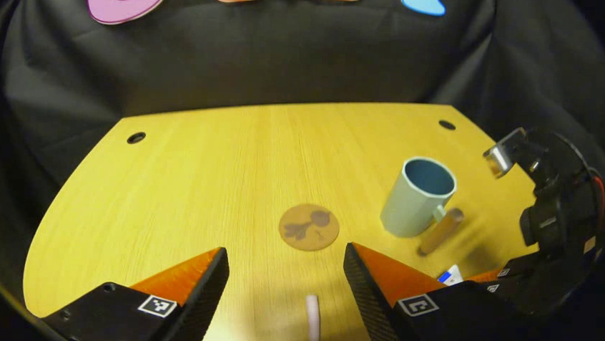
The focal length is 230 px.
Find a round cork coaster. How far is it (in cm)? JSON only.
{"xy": [309, 226], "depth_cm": 32.6}
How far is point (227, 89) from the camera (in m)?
0.59
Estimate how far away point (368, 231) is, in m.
0.32
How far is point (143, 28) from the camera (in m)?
0.40
